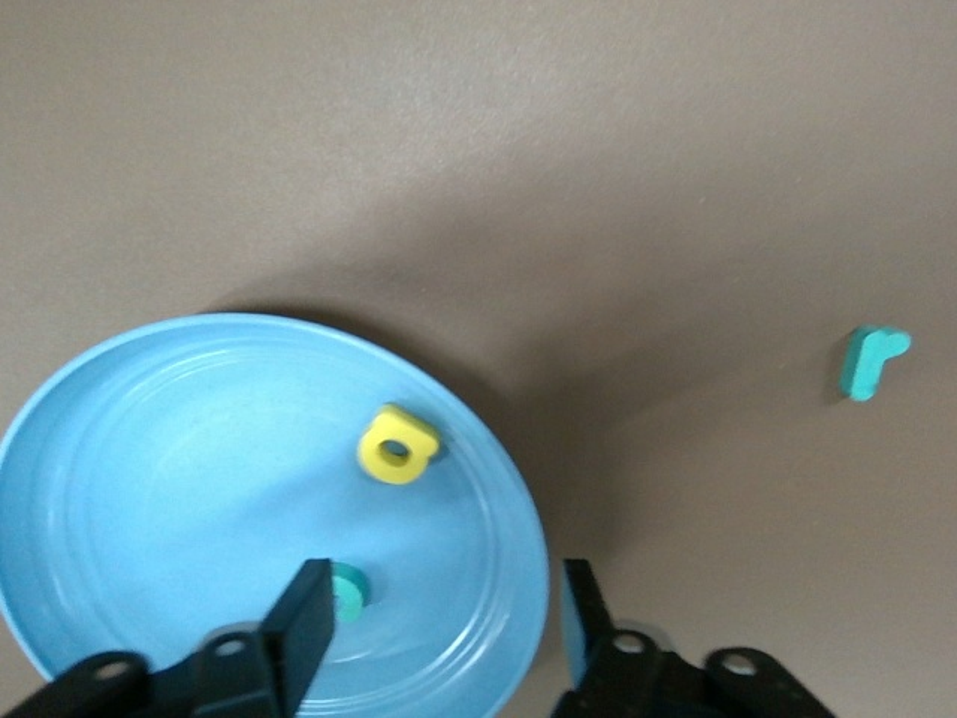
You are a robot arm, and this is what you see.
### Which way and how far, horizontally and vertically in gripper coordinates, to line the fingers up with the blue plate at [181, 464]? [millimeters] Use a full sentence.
Aligning the claw with the blue plate at [181, 464] in the end effector's frame takes 99 mm to the left and 22 mm up.

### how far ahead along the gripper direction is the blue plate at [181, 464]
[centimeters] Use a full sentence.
The axial distance from the jaws to the blue plate at [181, 464] is 4.6 cm.

